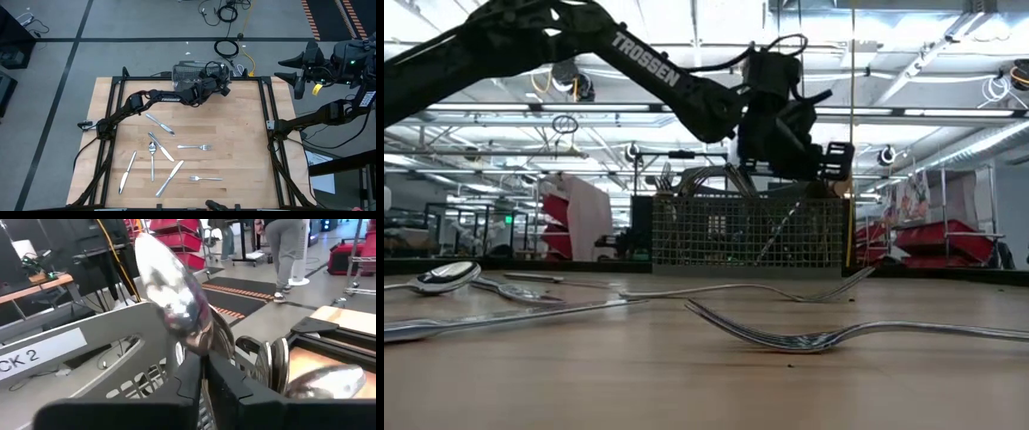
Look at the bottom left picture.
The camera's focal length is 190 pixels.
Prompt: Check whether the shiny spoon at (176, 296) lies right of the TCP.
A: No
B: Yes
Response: A

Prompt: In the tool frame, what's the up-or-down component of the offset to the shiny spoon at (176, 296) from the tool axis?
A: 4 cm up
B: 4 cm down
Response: A

